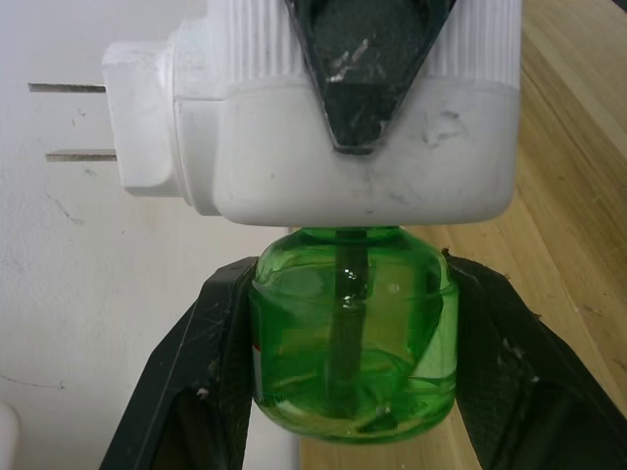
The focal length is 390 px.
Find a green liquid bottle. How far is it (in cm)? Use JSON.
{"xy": [354, 305], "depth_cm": 6.6}
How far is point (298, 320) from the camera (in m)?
0.07
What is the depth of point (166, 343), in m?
0.07
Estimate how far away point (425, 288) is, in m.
0.07
